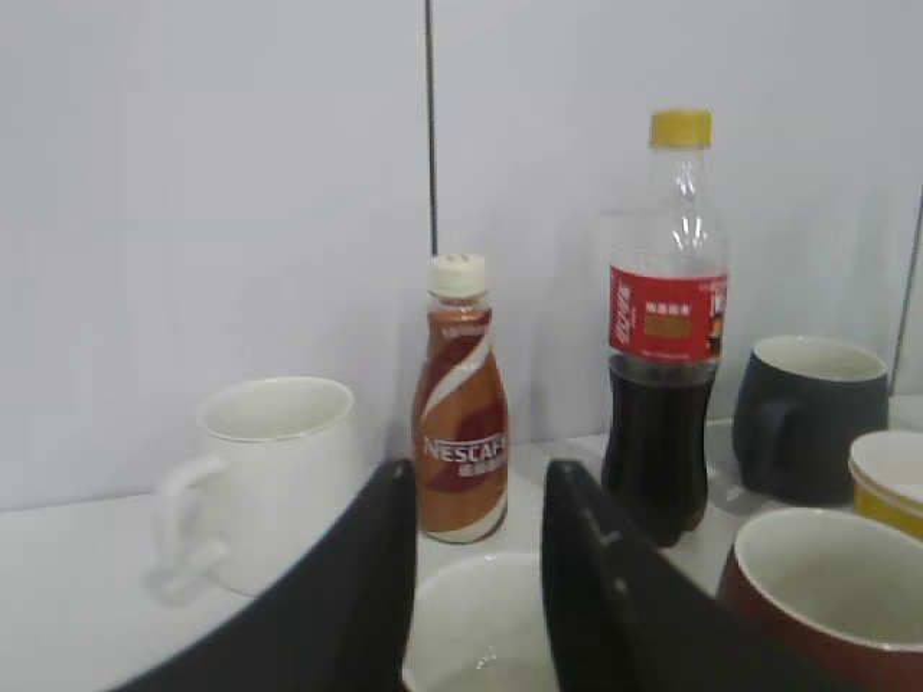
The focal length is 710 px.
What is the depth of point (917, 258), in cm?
58.5
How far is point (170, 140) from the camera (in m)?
0.411
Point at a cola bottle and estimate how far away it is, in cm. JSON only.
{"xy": [668, 270], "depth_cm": 36.2}
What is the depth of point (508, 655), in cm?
25.8
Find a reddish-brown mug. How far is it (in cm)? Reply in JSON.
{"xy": [828, 580], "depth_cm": 29.4}
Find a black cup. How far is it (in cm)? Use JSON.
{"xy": [812, 389], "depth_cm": 42.7}
